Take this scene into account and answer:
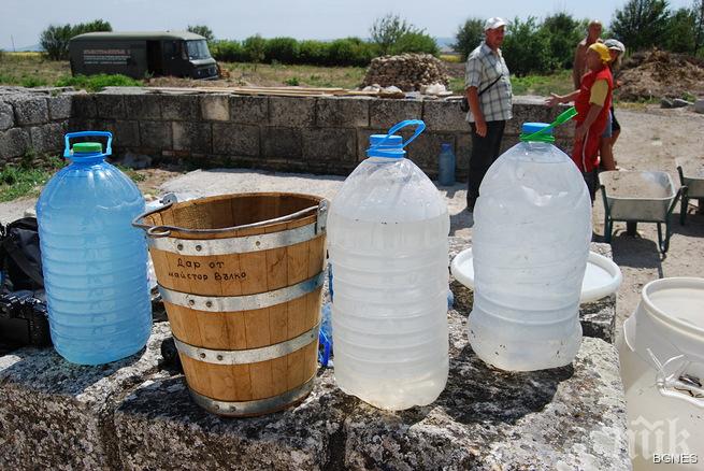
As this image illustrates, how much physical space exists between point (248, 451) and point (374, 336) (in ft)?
1.51

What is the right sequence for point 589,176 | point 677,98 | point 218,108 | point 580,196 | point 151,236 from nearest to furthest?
point 151,236
point 580,196
point 589,176
point 218,108
point 677,98

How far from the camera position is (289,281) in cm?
156

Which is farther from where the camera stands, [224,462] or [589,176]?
[589,176]

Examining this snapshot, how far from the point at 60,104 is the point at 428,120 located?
5349 millimetres

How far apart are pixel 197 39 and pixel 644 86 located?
16578mm

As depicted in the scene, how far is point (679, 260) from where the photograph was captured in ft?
20.3

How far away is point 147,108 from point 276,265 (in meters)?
8.10

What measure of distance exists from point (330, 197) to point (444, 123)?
180 centimetres

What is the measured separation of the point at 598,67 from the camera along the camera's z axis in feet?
18.7

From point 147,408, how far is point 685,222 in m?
7.32

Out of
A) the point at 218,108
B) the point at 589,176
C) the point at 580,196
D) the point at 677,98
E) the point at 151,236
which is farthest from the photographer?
the point at 677,98

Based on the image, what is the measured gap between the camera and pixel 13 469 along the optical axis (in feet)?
6.51

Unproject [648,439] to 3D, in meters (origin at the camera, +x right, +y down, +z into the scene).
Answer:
(0.94, 0.64, 1.89)

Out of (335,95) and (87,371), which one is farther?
(335,95)

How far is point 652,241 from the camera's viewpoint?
6715 millimetres

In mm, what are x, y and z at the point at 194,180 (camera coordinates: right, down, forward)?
(-2097, -735, 7977)

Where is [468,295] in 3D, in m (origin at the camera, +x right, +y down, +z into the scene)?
(0.47, 0.24, 2.44)

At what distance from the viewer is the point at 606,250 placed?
2719 millimetres

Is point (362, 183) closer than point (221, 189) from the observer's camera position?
Yes

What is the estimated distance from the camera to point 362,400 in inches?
68.7

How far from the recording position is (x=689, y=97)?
18297mm

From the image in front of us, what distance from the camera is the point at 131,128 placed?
9.01m
